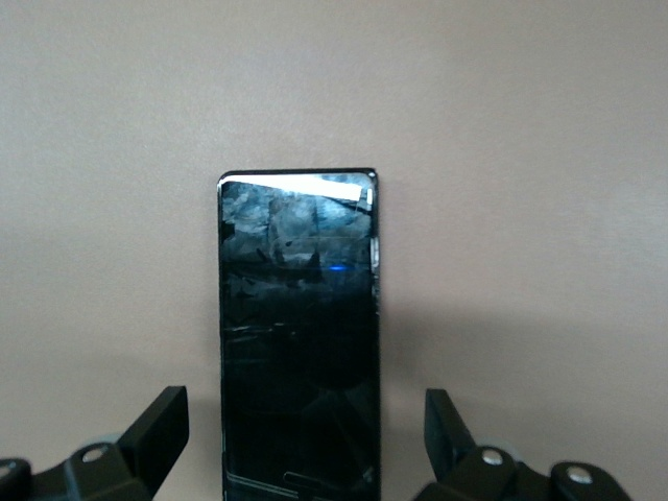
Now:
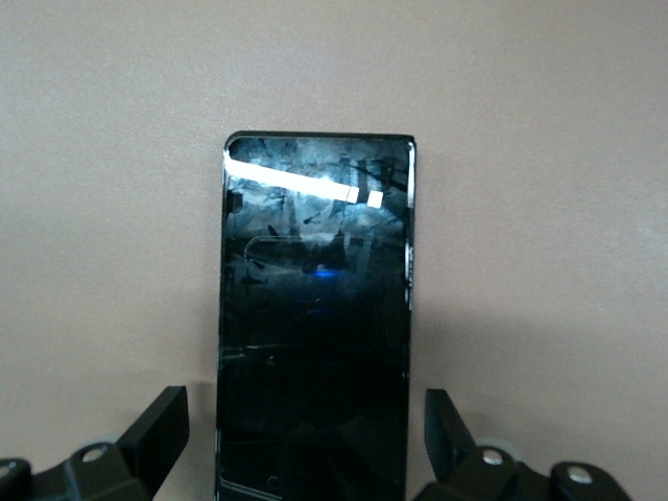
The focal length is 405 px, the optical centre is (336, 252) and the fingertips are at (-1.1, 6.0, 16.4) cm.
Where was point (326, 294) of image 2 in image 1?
[307, 304]
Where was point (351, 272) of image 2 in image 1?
[327, 285]
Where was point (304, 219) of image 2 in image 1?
[286, 242]
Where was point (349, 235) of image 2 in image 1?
[323, 254]
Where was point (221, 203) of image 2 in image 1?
[217, 230]
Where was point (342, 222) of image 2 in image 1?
[318, 244]
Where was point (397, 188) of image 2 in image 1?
[362, 213]
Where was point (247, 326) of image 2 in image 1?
[243, 333]
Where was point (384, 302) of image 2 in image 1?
[356, 308]
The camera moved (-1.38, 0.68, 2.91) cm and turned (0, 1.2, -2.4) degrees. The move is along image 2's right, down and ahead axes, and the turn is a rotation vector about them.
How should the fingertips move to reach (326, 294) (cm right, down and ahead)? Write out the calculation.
In image 1: (307, 304)
Lens distortion: small
With the camera's turn undone = (307, 304) rotated by (0, -1.2, 2.4) degrees = (296, 303)
Shift in x = 296 − 326 = -30 px
Pixels from centre = 296 − 336 = -40 px
Depth = (focal length × move right − pixels from centre × move ahead) / shift = (405 × (-1.38) − (-40) × 2.91) / (-30) = (-558.9 − (-116.4)) / (-30) = -442.5 / (-30) = 14.8 cm
Right of the camera = (x − centre x) × depth / focal length = (326 − 336) × 14.8 / 405 = -0.4 cm
Down from the camera = (y − centre y) × depth / focal length = (294 − 252) × 14.8 / 405 = 1.5 cm
From the fingertips = (right, down, depth) − fingertips = (-0.4, 1.5, 14.8) − (-1.1, 6.0, 16.4) = (0.7, -4.5, -1.6) cm
Between the fingers? no
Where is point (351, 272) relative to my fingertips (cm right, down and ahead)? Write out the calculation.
In image 1: (327, 285)
Lens distortion: small
With the camera's turn undone = (327, 285) rotated by (0, -1.2, 2.4) degrees = (317, 284)
Shift in x = 317 − 351 = -34 px
Pixels from centre = 317 − 336 = -19 px
Depth = (focal length × move right − pixels from centre × move ahead) / shift = (405 × (-1.38) − (-19) × 2.91) / (-34) = (-558.9 − (-55.29)) / (-34) = -503.61 / (-34) = 14.8 cm
Right of the camera = (x − centre x) × depth / focal length = (351 − 336) × 14.8 / 405 = 0.5 cm
Down from the camera = (y − centre y) × depth / focal length = (272 − 252) × 14.8 / 405 = 0.7 cm
From the fingertips = (right, down, depth) − fingertips = (0.5, 0.7, 14.8) − (-1.1, 6.0, 16.4) = (1.6, -5.3, -1.6) cm
Between the fingers? no
